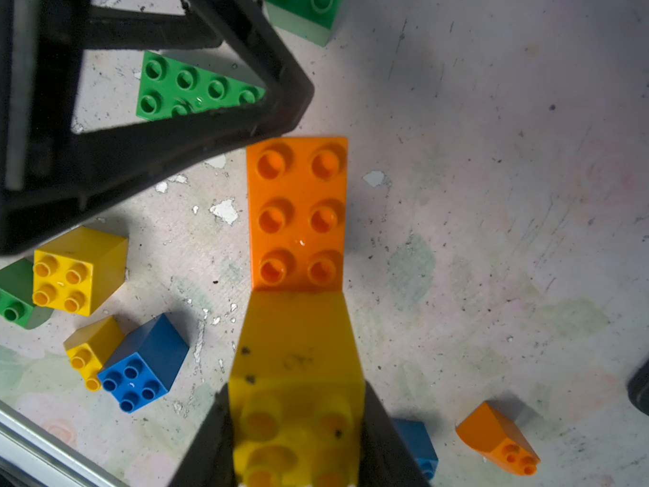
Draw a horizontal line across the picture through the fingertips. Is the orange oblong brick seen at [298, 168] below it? no
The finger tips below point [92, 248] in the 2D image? yes
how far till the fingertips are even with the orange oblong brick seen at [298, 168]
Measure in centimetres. 3.4
